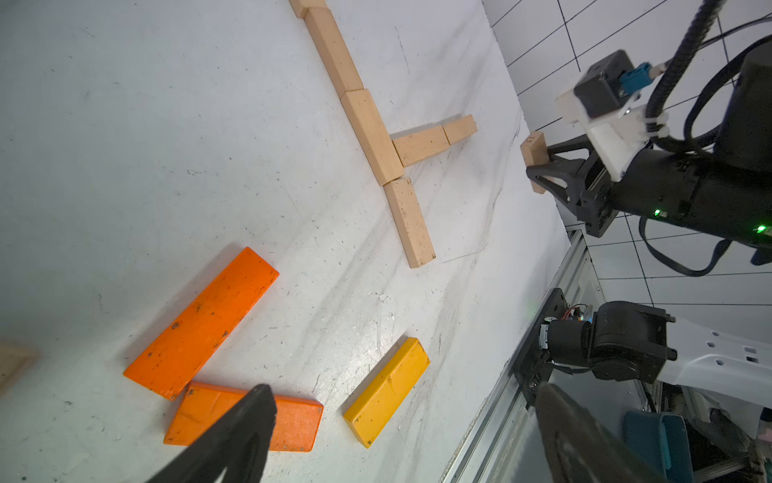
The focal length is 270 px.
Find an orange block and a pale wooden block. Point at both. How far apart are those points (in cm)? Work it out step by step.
Orange block: at (186, 344), depth ~ 16.0 cm
Pale wooden block: at (400, 193), depth ~ 28.3 cm
Difference in the image plane ~ 16.5 cm
Depth difference = 28.3 - 16.0 = 12.3 cm
Straight-line distance = sqrt(difference in the image plane**2 + depth difference**2) = sqrt(16.5**2 + 12.3**2) = 20.6 cm
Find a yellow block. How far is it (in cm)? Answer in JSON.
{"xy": [368, 415], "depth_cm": 22.2}
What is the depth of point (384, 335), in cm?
26.0
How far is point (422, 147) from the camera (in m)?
0.314
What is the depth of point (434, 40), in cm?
38.3
